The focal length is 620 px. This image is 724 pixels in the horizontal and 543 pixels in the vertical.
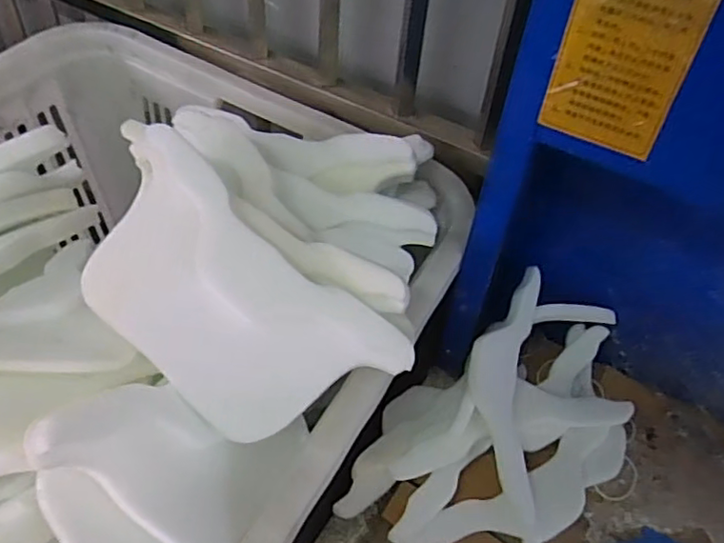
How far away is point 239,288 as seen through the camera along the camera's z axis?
44.9 centimetres

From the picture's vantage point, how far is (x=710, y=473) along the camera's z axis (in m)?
0.598

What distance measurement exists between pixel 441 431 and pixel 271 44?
1.773ft

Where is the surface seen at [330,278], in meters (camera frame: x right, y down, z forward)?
(-0.024, 0.005, 0.461)

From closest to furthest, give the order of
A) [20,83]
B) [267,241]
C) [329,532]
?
[267,241], [329,532], [20,83]

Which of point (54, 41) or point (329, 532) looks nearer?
point (329, 532)

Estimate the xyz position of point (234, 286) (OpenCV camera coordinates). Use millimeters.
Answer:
(-93, 11, 449)

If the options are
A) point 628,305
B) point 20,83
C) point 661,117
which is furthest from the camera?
point 20,83

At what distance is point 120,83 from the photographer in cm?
78.0

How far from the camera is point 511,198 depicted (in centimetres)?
50.6

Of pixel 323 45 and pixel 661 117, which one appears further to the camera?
pixel 323 45

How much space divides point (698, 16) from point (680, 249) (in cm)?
28.2

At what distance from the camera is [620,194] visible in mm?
607

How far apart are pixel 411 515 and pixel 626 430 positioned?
23.9 centimetres

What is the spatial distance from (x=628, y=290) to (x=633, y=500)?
0.205m

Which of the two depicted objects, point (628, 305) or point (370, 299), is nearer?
point (370, 299)

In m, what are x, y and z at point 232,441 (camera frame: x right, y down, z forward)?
(-0.092, 0.121, 0.436)

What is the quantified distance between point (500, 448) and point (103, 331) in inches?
13.94

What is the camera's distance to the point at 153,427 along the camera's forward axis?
1.375 ft

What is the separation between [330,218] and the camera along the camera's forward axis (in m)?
0.556

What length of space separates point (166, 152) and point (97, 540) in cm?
27.4

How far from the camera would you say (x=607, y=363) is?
2.201 feet

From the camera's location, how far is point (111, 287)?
0.445 metres
